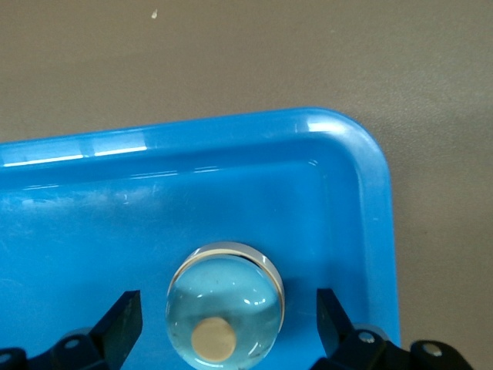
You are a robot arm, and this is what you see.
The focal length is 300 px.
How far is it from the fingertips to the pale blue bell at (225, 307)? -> Approximately 29 millimeters
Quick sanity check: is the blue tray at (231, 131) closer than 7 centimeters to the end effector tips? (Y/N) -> N
